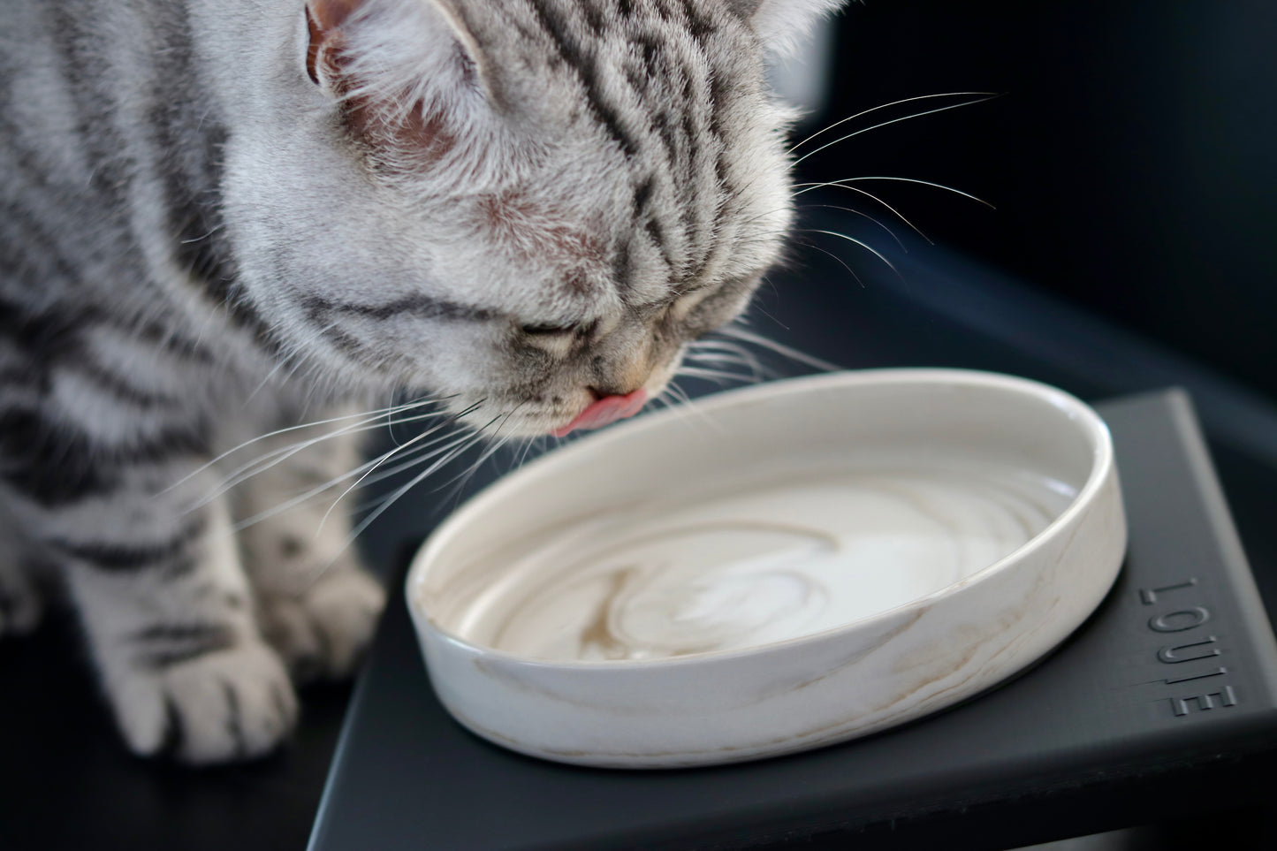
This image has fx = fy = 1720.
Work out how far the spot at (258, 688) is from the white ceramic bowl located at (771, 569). 12.8 cm
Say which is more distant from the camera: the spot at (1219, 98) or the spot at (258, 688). The spot at (1219, 98)
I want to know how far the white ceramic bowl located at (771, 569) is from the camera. 38.1 cm
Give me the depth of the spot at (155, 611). 42.3 cm
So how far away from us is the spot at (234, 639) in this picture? 43.1 cm
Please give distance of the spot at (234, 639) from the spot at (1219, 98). 30.8 cm
